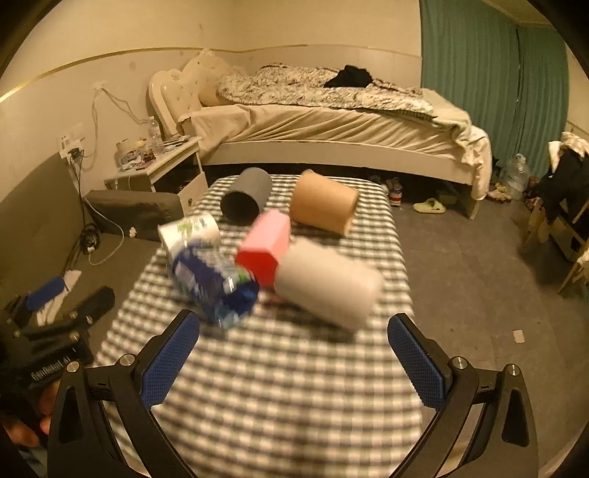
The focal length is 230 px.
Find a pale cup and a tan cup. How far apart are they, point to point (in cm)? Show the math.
Pale cup: at (328, 285), depth ≈ 21.0 cm
Tan cup: at (324, 208), depth ≈ 31.3 cm
Offset across the image ≈ 9.1 cm
Depth offset = 31.3 - 21.0 = 10.3 cm
Total distance = √(offset across the image² + depth offset²) = √(9.1² + 10.3²) = 13.7 cm
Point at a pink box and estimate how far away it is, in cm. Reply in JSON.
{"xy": [265, 245], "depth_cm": 25.4}
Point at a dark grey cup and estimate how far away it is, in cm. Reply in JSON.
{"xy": [247, 197], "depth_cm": 36.0}
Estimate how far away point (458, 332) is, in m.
0.678
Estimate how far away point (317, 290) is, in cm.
21.3
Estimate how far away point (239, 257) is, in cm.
25.6
